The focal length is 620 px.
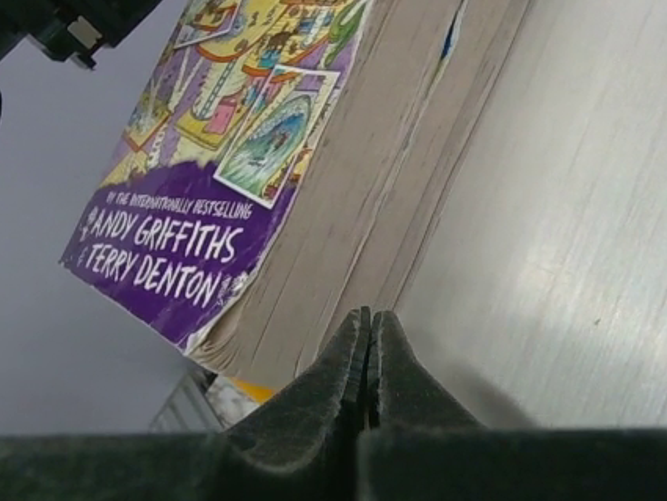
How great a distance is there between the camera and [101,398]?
766 mm

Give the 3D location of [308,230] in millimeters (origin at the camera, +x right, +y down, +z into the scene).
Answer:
(-6, -5, 154)

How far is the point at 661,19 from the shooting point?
6.11 inches

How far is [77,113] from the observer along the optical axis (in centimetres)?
59.9

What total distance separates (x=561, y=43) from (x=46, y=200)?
56.4 centimetres

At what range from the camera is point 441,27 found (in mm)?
167

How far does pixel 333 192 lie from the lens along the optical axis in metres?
0.156

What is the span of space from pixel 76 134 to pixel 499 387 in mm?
556

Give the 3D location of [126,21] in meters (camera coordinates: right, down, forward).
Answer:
(-0.078, -0.086, 0.239)

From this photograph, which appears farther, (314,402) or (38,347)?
(38,347)

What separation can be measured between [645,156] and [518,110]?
0.139ft

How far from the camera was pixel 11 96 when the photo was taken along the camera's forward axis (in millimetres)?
565

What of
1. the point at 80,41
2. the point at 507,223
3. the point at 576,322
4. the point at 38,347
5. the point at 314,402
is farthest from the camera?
the point at 38,347

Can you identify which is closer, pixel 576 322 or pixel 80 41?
pixel 576 322

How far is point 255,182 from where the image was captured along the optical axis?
0.547 feet

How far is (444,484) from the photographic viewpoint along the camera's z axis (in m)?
0.032

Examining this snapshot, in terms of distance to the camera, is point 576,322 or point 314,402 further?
point 576,322

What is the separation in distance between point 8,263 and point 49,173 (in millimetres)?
100

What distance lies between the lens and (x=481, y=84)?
18.0 cm

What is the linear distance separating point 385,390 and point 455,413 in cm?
1.3

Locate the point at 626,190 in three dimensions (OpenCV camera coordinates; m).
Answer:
(0.073, -0.015, 0.147)

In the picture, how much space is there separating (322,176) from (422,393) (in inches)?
2.95

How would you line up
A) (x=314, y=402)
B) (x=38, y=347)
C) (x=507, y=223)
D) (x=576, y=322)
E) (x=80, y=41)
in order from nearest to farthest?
(x=314, y=402)
(x=576, y=322)
(x=507, y=223)
(x=80, y=41)
(x=38, y=347)
